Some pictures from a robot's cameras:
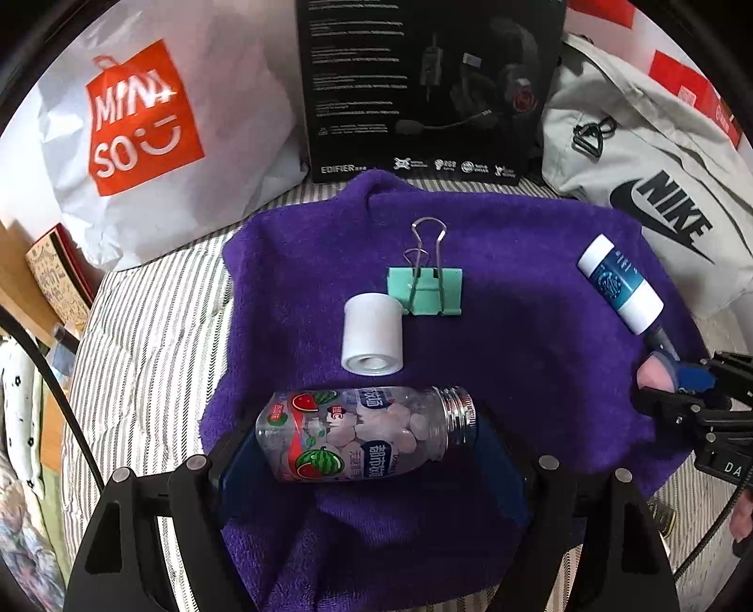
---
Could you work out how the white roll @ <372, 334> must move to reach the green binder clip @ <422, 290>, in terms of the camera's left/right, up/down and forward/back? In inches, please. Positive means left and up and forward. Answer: [-1.1, 0.9, 1.1]
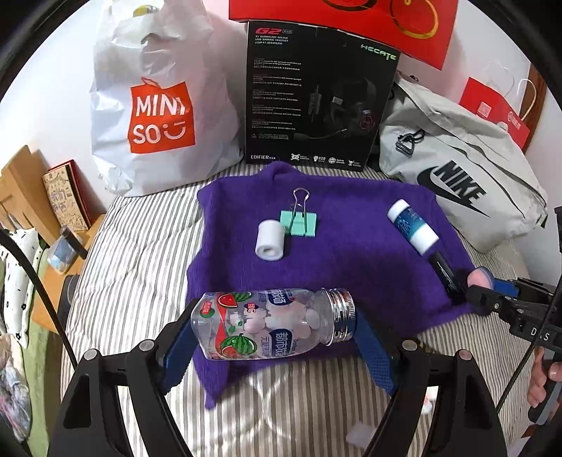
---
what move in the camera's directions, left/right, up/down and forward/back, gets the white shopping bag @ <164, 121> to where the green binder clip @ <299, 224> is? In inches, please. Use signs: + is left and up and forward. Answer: [-5.8, -4.4, 2.5]
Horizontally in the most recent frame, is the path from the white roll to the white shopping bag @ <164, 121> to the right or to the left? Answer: left
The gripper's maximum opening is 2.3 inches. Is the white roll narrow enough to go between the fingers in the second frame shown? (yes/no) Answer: yes
